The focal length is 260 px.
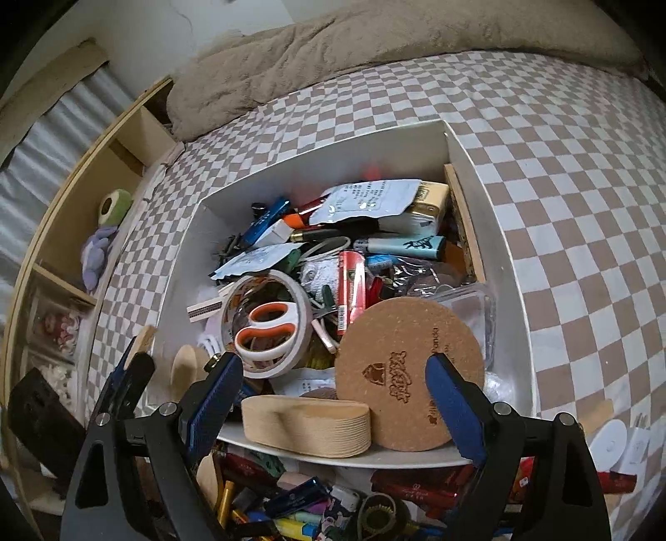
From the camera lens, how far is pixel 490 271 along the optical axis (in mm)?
164

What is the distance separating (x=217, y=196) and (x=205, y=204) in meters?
0.03

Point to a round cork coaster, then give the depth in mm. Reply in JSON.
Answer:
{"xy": [410, 375], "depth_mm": 134}

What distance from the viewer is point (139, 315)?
1.359 feet

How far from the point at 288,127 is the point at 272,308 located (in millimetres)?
482

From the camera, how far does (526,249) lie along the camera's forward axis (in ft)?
0.71

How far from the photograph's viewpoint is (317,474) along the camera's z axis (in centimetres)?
20.3

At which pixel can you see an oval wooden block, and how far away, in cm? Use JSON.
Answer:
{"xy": [306, 429], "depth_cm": 12.3}

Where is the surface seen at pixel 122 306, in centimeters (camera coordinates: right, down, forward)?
(-50.7, 4.7, 45.5)

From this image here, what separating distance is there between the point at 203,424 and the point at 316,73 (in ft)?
2.79

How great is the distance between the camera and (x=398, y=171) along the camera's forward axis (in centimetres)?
24.7

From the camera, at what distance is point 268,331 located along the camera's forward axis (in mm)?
194

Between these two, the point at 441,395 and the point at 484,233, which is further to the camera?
the point at 484,233

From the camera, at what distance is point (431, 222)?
0.19m

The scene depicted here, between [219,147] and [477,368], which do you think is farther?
[219,147]

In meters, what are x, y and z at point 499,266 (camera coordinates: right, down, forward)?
(0.104, -0.012, 0.139)

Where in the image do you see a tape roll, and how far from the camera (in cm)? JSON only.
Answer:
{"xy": [303, 327], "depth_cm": 17.8}

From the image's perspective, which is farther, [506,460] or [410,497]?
[410,497]

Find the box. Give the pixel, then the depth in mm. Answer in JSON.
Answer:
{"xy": [333, 166], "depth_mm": 250}

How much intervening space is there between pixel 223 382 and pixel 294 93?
0.82m

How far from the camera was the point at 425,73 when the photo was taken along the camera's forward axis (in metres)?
0.43
